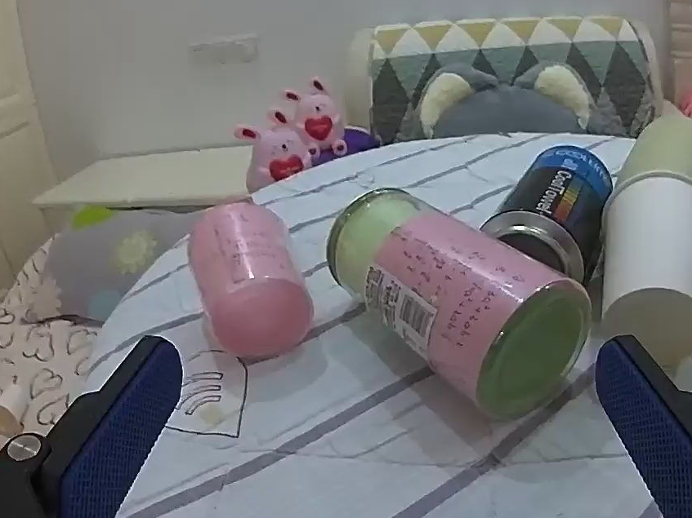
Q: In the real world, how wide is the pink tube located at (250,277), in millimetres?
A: Something like 52 millimetres.
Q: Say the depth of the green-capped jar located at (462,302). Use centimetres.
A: Roughly 19.3 centimetres.
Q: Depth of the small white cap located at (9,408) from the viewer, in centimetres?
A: Around 68.9 centimetres.
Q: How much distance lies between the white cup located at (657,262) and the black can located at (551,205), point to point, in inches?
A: About 2.7 inches apart.
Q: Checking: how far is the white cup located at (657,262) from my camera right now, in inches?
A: The camera is 8.0 inches from the white cup located at (657,262).
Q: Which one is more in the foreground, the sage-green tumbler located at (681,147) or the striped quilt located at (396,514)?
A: Looks like the striped quilt.
